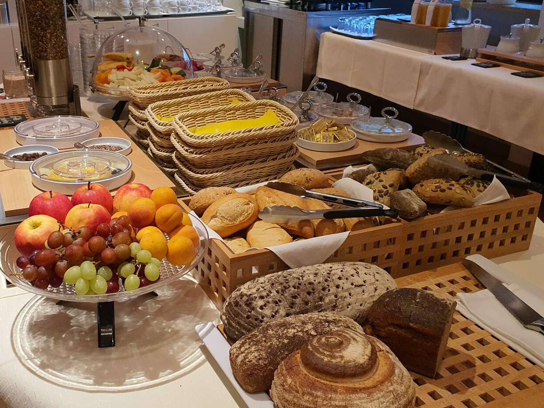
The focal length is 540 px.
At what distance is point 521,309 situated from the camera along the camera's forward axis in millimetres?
864

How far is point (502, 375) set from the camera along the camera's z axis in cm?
74

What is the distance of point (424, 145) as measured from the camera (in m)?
1.22

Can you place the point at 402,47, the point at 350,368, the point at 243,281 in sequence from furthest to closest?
the point at 402,47 → the point at 243,281 → the point at 350,368

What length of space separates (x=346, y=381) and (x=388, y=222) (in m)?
0.42

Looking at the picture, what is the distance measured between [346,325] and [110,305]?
35cm

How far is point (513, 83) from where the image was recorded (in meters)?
2.52

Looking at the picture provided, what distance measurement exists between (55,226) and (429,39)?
2.81 meters

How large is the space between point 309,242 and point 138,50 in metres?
1.43

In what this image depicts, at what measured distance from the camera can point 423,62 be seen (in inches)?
119

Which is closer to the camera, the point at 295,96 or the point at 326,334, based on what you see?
the point at 326,334

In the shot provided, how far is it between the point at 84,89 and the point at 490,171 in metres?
1.65

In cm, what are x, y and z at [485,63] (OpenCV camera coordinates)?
(114, -75, 290)

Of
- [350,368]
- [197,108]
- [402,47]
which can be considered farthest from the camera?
[402,47]

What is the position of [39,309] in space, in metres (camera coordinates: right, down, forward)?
(-0.38, 0.17, 0.89)

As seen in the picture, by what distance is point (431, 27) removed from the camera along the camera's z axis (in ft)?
10.3

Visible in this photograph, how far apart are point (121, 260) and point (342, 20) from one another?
362 centimetres

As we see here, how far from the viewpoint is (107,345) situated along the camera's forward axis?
0.80 m

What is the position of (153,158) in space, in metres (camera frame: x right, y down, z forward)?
(-0.30, -0.11, 1.36)

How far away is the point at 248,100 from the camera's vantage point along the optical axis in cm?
151

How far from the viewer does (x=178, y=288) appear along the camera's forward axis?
37.8 inches

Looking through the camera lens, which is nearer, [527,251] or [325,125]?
[527,251]

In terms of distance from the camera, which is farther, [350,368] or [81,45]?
[81,45]
